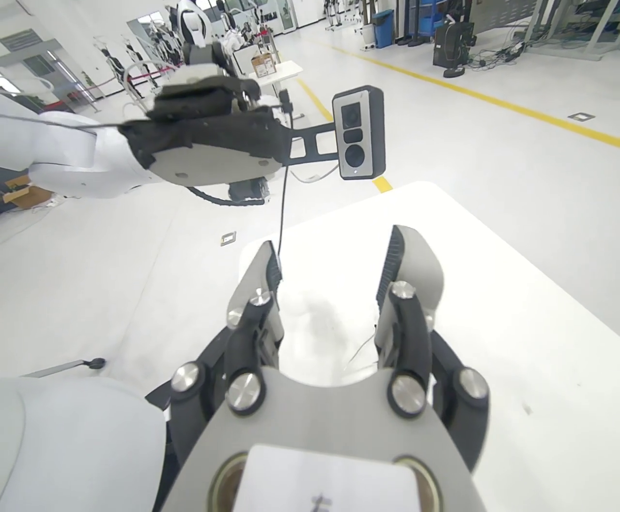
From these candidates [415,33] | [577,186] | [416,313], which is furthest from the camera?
[415,33]

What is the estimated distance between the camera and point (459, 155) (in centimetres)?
180.5

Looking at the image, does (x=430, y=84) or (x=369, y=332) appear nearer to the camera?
(x=369, y=332)

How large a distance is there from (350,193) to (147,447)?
1.703 metres

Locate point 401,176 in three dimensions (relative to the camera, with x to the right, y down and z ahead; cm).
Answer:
(61.2, -52.7, 180.2)

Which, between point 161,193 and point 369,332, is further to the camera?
point 161,193

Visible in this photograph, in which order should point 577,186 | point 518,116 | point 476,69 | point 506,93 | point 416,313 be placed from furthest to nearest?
point 476,69 > point 506,93 > point 518,116 > point 577,186 > point 416,313

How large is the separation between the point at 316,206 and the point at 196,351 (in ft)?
4.077

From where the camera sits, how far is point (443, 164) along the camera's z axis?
178.8 cm

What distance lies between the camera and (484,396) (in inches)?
2.48

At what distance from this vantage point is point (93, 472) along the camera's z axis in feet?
0.786

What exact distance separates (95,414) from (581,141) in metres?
2.740

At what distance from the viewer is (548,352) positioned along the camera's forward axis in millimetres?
332

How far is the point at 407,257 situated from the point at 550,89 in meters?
3.350

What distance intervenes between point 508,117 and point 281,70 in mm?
2366

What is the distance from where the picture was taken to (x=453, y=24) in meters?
2.751

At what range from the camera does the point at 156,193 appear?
2.546m

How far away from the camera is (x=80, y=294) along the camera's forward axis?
5.521 ft

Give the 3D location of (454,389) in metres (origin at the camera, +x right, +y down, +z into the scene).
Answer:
(0.037, 0.044, 0.064)

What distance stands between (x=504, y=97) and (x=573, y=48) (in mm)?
1319

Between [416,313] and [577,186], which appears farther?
[577,186]

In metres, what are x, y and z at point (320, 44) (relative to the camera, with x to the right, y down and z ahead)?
(-0.199, -4.642, 5.158)

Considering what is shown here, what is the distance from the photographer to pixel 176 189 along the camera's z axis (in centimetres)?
250.8
